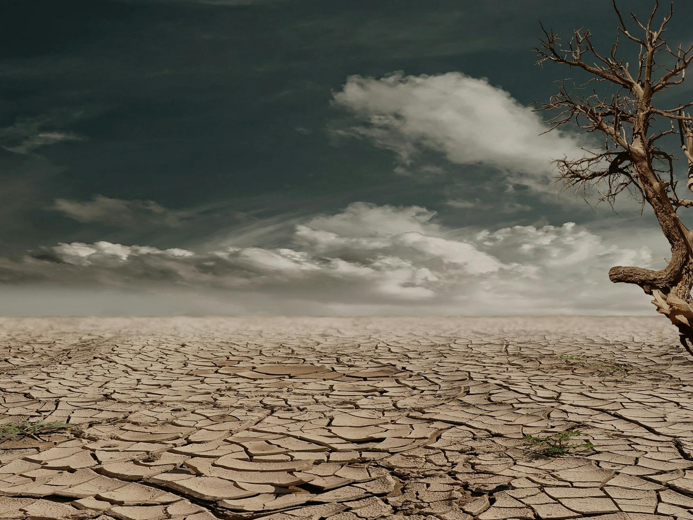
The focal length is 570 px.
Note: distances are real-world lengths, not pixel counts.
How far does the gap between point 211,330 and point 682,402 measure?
6.66 m

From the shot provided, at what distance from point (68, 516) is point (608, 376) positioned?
4.43 meters

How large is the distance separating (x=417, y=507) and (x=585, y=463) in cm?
99

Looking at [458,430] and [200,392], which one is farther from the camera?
[200,392]

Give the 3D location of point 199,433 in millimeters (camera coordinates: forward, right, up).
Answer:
(3390, -881, -1038)

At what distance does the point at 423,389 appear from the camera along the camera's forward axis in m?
4.50

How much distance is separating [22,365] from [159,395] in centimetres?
229

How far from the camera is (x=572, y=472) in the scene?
8.68 ft

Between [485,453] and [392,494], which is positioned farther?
[485,453]

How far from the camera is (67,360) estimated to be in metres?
6.07

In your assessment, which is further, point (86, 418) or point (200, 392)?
point (200, 392)

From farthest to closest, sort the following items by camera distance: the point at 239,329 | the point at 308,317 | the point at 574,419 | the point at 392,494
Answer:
the point at 308,317, the point at 239,329, the point at 574,419, the point at 392,494

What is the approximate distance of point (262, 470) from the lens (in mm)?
2775

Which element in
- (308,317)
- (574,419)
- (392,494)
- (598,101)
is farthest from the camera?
(308,317)

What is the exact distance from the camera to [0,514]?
236cm

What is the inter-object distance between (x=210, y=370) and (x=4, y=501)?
3.01 meters

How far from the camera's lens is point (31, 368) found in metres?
5.64

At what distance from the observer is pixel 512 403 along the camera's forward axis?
157 inches

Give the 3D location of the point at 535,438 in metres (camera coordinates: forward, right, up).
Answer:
(3.10, 1.04, -0.98)

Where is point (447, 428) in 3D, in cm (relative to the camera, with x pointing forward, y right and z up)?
(337, 60, -101)

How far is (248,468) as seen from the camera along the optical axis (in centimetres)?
281

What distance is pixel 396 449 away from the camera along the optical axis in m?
3.00

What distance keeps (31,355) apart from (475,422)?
17.4ft
